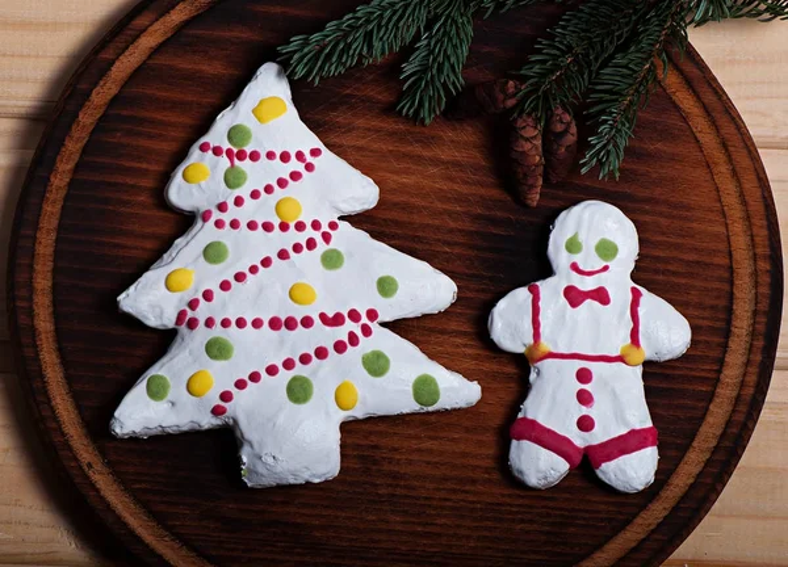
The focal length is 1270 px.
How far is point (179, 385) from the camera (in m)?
0.462
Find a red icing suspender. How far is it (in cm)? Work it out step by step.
Position in the image: (634, 316)
Edge pixels: (634, 345), (636, 288)
Apparent span = sqrt((636 - 634)^2 + (345 - 288)^2) = 57 px
Physical span: about 2.2 cm
Distance from the camera = focal length * physical span / apparent span = 1270 * 2.2 / 57 = 49.0 cm
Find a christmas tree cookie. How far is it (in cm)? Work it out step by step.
Position in the image: (281, 299)
Edge pixels: (250, 83), (309, 481)
Apparent span = sqrt((309 - 250)^2 + (481 - 83)^2) = 402 px
Physical span: about 14.8 cm
Distance from the camera = focal length * physical span / apparent span = 1270 * 14.8 / 402 = 46.8 cm
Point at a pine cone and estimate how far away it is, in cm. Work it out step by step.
Position in the image: (527, 158)
Edge pixels: (524, 116), (531, 206)
Apparent span = sqrt((531 - 524)^2 + (206 - 116)^2) = 90 px
Physical span: about 3.4 cm
Distance from the camera = focal length * physical span / apparent span = 1270 * 3.4 / 90 = 48.0 cm
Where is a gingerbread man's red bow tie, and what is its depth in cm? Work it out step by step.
Position in the image: (586, 295)
Edge pixels: (564, 295), (610, 297)
Apparent span = sqrt((610 - 564)^2 + (297 - 295)^2) = 46 px
Physical span: about 1.7 cm
Distance from the camera = focal length * physical span / apparent span = 1270 * 1.7 / 46 = 46.9 cm
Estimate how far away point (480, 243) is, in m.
0.489
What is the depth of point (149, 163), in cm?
48.4
